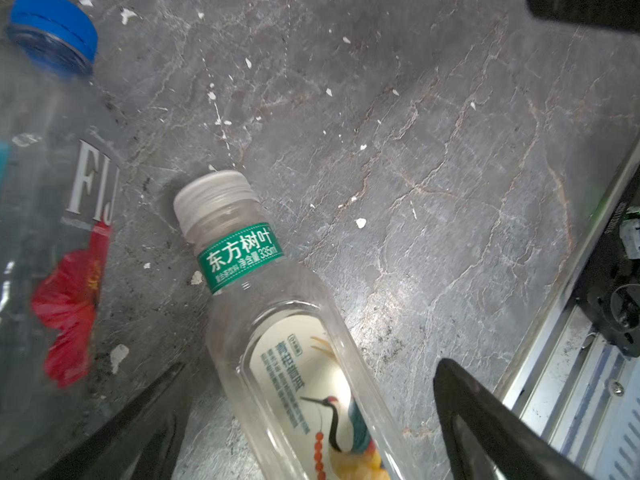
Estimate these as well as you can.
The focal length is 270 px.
[request] Can you see if the green-banded bottle seen at 240,255 is left of the fingertips? Write 1 for yes and 0 for no.
[reply] 1
[request] how much further forward from the jaw tips to the blue-capped bottle seen at 24,247
[reply] 2.1cm
[request] Looking at the gripper, is the blue-capped bottle seen at 24,247 off to its left or its right?
[reply] Left
[request] fingertips to the green-banded bottle seen at 240,255, forward component along the tool axis only?
[reply] 4.4cm
